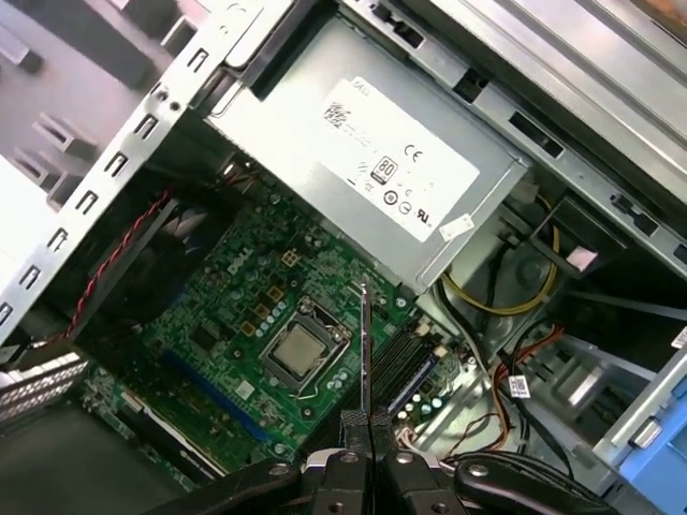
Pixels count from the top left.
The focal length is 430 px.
Can you see whether the spot at pixel (371, 145) or the spot at pixel (286, 482) is farther from the camera?
Answer: The spot at pixel (371, 145)
What's the depth of the spot at pixel (156, 164) in this frame?
Answer: Approximately 8.8 in
What's the depth of the spot at pixel (510, 320) in this frame?
Answer: Approximately 13.7 in
